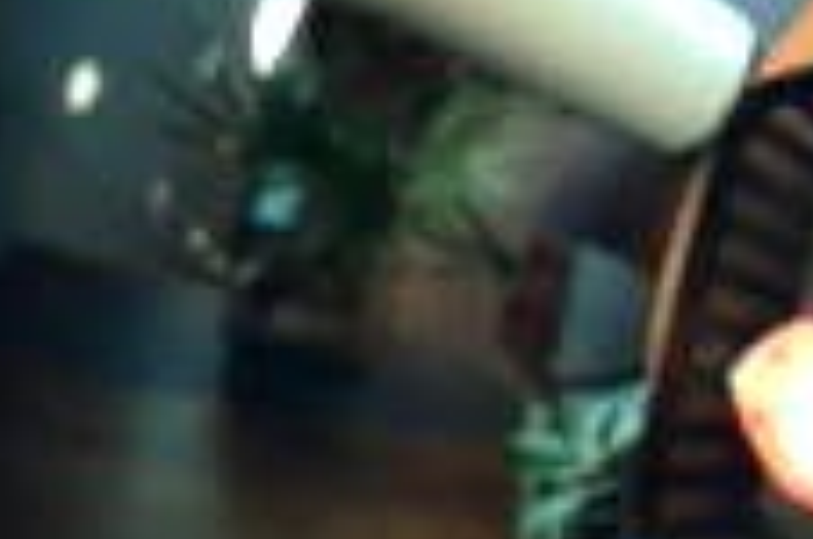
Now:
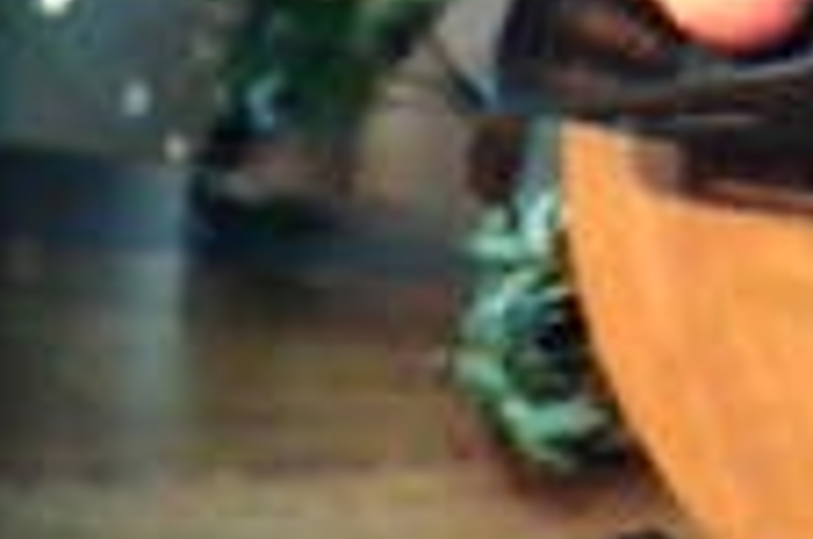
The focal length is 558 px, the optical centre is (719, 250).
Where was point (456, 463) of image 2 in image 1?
out of view
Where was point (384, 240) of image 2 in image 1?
[418, 392]
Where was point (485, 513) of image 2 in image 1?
out of view
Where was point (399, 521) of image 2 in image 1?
out of view
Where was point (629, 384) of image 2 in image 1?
out of view
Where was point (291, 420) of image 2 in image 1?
out of view
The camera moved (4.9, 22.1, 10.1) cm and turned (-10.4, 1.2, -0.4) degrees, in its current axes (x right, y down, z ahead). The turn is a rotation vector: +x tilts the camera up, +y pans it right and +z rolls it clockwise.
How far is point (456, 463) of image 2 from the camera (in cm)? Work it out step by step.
Match in image 1: out of view, so can't triangulate
Estimated depth ~ 99.0 cm
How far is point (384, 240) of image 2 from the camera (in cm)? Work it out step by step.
Match in image 1: (418, 392)
Lens distortion: too large to triangulate
Estimated depth ~ 192.0 cm
